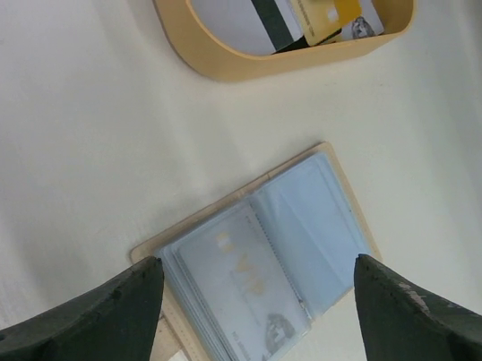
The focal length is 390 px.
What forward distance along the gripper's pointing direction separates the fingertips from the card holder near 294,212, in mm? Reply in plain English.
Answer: For the fingertips to be even with the card holder near 294,212, the arm must advance 84 millimetres.
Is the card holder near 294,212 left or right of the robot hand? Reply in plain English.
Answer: Compared with the jaws, the card holder near 294,212 is off to the right.
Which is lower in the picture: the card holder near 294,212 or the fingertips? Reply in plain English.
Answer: The fingertips are lower in the picture.
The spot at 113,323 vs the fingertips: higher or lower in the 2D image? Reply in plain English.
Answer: The spot at 113,323 is lower in the 2D image.
